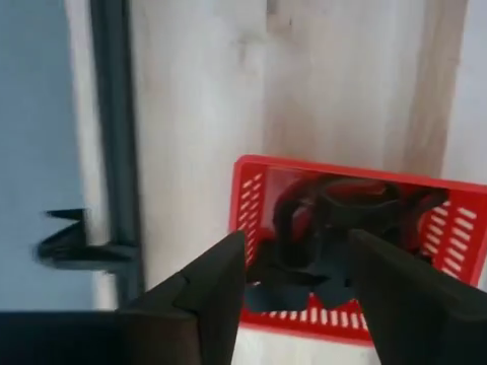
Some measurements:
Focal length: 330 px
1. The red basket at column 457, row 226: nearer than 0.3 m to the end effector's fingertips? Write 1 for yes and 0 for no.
1
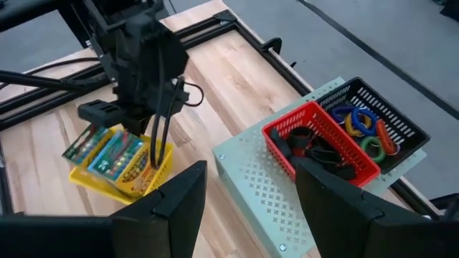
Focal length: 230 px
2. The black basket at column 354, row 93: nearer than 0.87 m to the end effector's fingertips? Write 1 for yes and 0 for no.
1
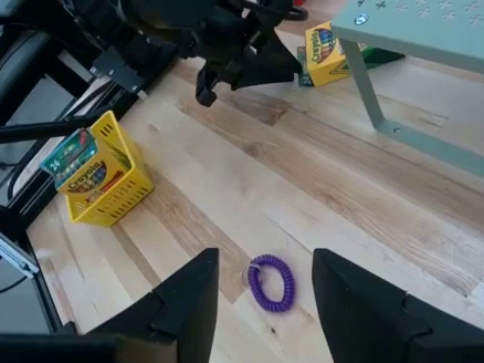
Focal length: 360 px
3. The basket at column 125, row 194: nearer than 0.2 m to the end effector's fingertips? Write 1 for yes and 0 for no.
0
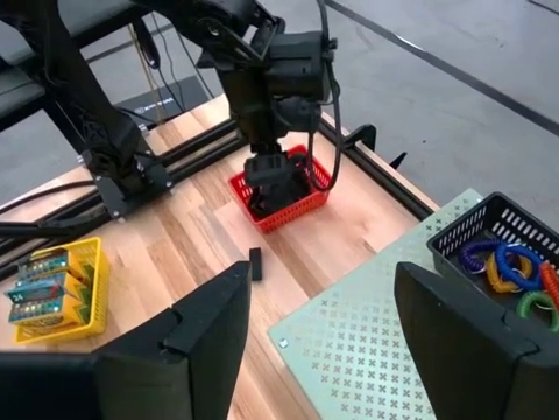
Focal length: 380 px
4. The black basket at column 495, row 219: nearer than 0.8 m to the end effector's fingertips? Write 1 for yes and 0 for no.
1
